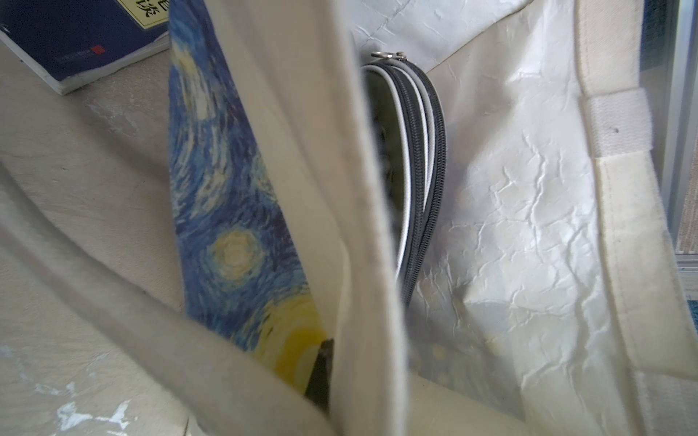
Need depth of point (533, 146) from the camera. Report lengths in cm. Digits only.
18

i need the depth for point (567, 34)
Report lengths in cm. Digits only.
15

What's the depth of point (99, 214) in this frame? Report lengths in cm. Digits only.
18

